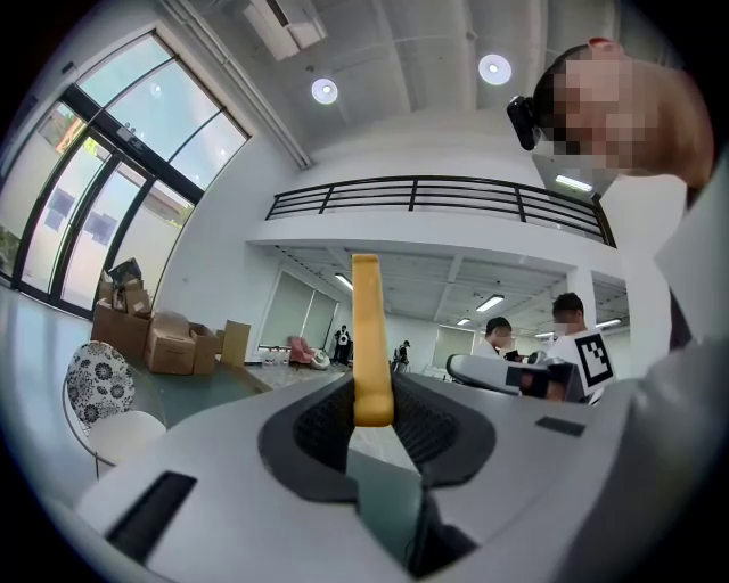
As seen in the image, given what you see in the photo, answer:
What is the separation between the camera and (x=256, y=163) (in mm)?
2826

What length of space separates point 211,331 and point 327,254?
2.53m

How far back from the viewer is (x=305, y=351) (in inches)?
192.47

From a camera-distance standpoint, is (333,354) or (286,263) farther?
(333,354)

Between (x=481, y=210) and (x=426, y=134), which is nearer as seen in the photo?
(x=481, y=210)

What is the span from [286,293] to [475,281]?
4.59 metres

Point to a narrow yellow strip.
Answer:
(367, 330)

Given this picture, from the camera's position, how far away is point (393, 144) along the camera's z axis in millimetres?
2875

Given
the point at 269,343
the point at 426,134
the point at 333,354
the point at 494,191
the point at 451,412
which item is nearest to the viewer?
the point at 451,412

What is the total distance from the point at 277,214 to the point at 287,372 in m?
3.82

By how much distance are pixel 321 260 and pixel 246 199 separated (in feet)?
6.89

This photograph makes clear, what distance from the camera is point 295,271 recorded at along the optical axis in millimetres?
4678

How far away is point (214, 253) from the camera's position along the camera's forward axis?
2521mm

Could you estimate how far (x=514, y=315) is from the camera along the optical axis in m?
4.01

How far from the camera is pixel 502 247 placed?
1545mm

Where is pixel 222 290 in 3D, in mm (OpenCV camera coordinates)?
(-2792, 0, 2767)

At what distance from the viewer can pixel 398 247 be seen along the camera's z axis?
2.09 m

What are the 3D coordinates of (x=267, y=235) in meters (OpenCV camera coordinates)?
(-1.853, -1.040, 2.858)
